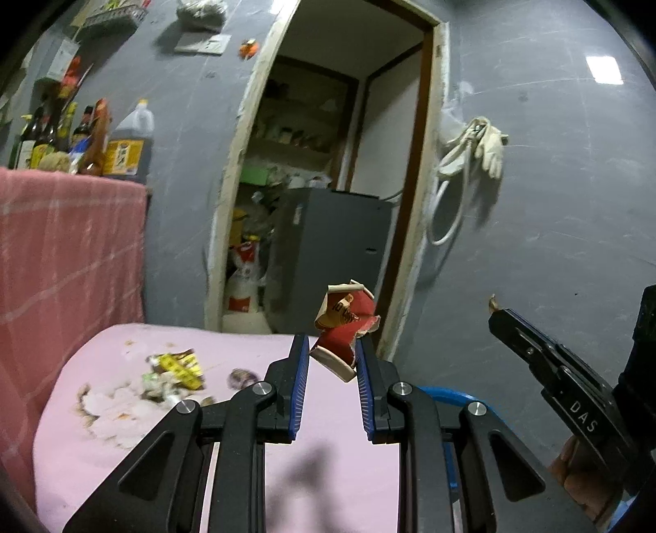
What distance is the spot at pixel 159,393 from the camera at? 0.205 m
What depth does the camera see the pink table @ 328,450 at? 0.208 m
Depth to the spot at pixel 423,326, please. 1.022 m
Looking at this photo, what's the depth of the grey cabinet @ 332,251? 1.219 m
need distance the crushed red paper cup @ 345,324 to the grey cabinet @ 332,251 1.108 m
For this image, determine the depth of the open doorway @ 340,164. 1.921 m
Not the pixel distance, the real one: how far is the spot at pixel 419,182 from the pink table @ 328,450? 0.969 m
At what distance from the camera does the spot at pixel 149,276 appear? 0.607 m
